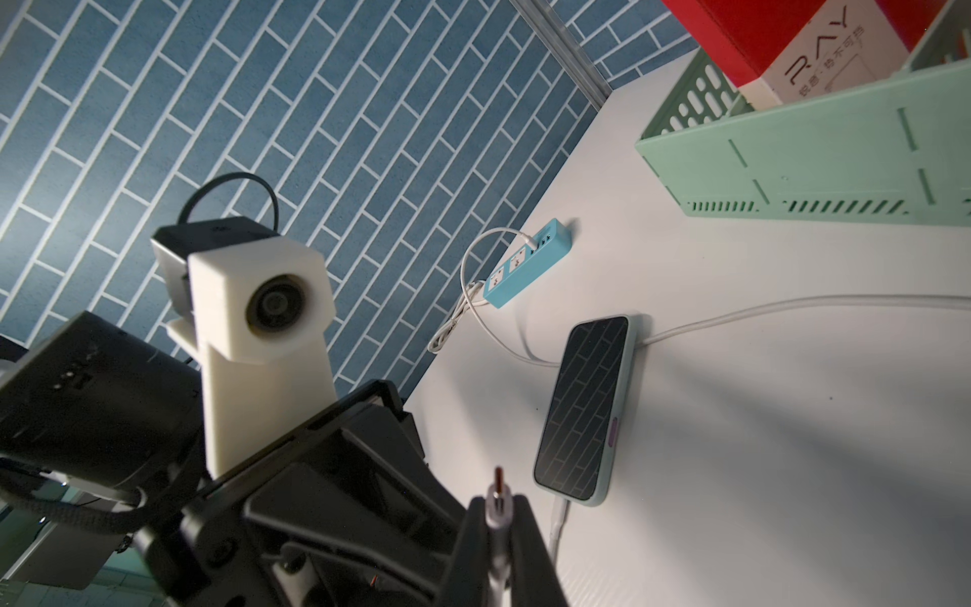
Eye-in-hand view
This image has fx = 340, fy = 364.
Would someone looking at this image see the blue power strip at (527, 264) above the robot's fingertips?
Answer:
yes
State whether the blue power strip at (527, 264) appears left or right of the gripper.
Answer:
right
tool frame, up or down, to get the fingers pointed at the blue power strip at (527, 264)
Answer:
down
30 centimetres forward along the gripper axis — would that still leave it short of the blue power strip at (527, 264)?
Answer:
yes
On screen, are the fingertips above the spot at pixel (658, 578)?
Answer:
yes
